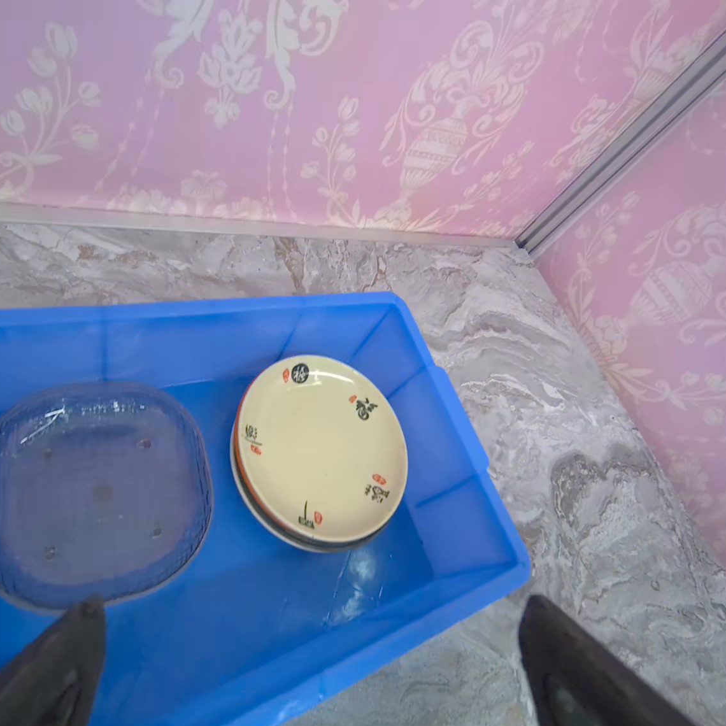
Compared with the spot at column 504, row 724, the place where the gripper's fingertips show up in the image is higher.
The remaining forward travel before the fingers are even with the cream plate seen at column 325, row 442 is 24 cm.
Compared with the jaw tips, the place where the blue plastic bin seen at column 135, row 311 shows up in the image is higher.
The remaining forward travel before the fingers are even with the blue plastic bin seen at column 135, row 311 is 21 cm.
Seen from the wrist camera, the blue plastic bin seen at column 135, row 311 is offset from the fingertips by 12 cm to the left.
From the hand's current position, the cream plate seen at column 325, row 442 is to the right.
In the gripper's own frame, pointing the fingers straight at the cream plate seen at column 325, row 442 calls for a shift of 1 cm to the right and 13 cm down.
